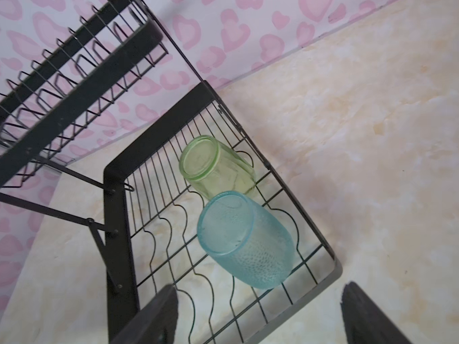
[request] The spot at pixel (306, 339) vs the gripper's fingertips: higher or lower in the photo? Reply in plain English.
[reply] The spot at pixel (306, 339) is lower in the photo.
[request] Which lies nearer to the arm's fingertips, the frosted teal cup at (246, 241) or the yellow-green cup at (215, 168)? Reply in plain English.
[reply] Looking at the frosted teal cup at (246, 241) and the yellow-green cup at (215, 168), the one closer to the robot's fingers is the frosted teal cup.
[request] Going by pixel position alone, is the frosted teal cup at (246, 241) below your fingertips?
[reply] No.
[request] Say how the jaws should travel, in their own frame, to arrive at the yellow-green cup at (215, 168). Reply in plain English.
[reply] Measured from the fingertips in the tool frame, the yellow-green cup at (215, 168) lies 5.3 cm to the left, 3.9 cm down and 19.1 cm forward.
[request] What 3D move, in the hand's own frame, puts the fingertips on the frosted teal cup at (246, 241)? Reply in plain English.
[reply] In the gripper's own frame, the offset from the fingertips to the frosted teal cup at (246, 241) is 0.9 cm to the left, 5.0 cm down and 8.3 cm forward.
